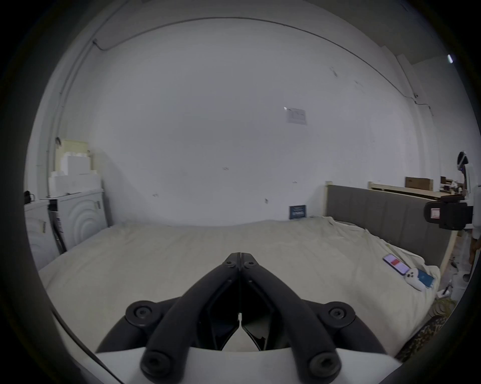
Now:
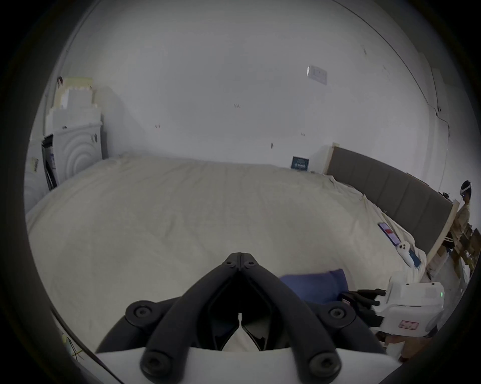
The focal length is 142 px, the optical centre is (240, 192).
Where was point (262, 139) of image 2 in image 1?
[256, 197]
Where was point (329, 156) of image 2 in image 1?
[325, 196]
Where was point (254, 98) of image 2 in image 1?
[242, 157]
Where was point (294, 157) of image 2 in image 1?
[290, 207]
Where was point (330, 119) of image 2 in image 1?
[318, 159]
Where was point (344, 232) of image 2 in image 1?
[343, 284]
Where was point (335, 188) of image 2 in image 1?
[335, 231]
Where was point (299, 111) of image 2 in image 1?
[287, 161]
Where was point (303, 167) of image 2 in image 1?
[301, 214]
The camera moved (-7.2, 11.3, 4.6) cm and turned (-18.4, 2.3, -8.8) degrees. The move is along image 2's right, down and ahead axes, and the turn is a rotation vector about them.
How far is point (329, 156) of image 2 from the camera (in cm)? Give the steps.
In image 1: (325, 196)
Lens distortion: too large to triangulate
Depth by eye ≈ 115.2 cm
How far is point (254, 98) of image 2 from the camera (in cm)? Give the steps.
In image 1: (242, 157)
Lens distortion: too large to triangulate
Depth by eye ≈ 96.3 cm
